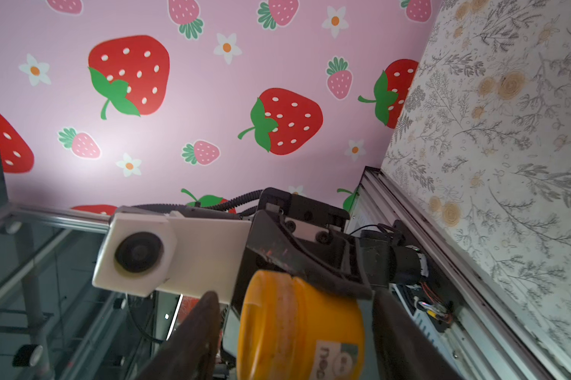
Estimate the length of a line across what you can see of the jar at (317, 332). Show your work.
Physical size ≈ 4.0 cm
Edge pixels: (239, 332), (364, 332)
Size in the image = 364 − 239 = 125 px
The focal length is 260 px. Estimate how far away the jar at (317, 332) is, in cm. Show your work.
Distance = focal length × physical size / size in the image = 260 × 4.0 / 125 = 8.3 cm
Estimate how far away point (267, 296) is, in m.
0.080
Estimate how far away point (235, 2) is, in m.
0.559
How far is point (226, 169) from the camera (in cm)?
70.2
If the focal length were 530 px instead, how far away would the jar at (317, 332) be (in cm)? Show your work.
Distance = focal length × physical size / size in the image = 530 × 4.0 / 125 = 17.0 cm
